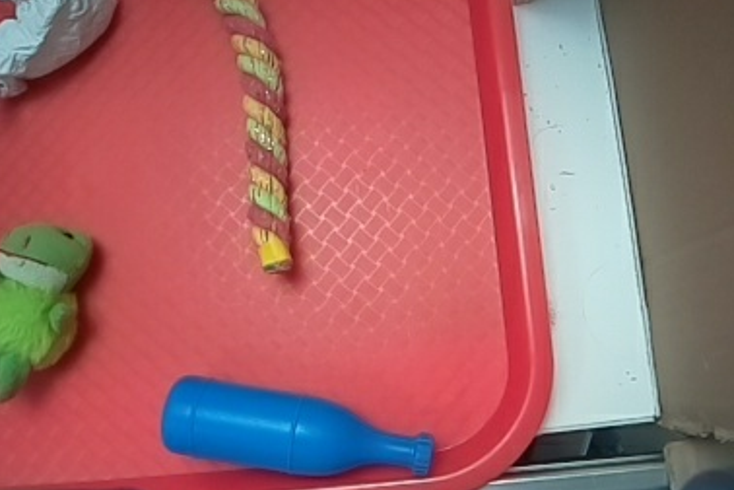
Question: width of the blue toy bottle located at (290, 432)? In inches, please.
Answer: Maybe 1.3 inches.

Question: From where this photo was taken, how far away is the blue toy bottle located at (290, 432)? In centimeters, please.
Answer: Maybe 26.0 centimeters.

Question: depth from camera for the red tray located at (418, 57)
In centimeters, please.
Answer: 29.6 centimeters or so.

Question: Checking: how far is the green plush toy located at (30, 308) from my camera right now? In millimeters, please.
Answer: 260 millimeters, roughly.

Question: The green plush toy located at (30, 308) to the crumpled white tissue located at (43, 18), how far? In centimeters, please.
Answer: That's roughly 12.7 centimeters.

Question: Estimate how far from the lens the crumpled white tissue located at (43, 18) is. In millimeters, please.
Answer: Around 269 millimeters.

